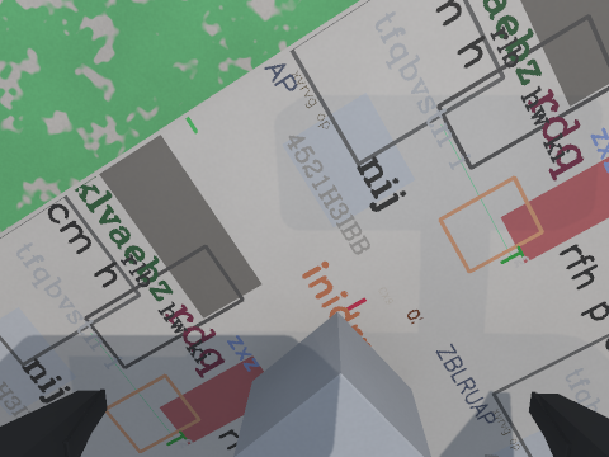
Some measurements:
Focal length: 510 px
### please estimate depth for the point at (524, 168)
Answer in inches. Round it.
Its depth is about 4 inches.

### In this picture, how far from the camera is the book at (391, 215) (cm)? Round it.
The camera is 11 centimeters from the book at (391, 215).

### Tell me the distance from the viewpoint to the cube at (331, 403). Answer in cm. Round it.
It's 9 centimeters away.

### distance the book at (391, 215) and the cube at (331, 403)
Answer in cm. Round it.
The distance is about 4 centimeters.

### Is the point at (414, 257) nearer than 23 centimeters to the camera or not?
yes

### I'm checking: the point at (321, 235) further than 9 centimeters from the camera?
yes

